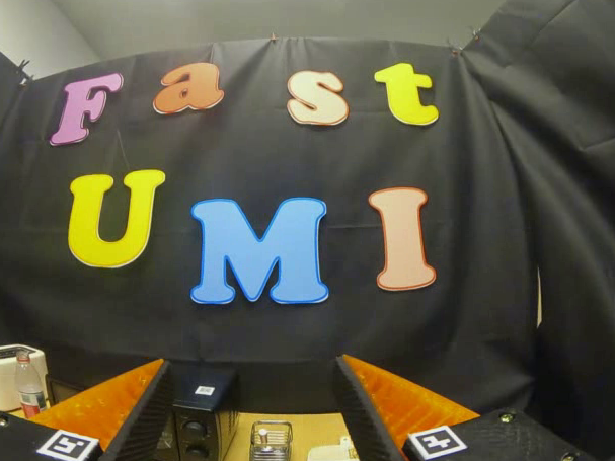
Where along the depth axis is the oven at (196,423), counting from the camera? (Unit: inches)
15.9 inches

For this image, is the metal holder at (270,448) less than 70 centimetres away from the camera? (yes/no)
yes

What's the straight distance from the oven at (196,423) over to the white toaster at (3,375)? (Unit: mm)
518 millimetres

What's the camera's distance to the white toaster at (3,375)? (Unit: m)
0.423 metres

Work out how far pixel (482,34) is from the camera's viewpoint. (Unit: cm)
86.4 centimetres

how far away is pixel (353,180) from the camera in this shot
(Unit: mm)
870 millimetres

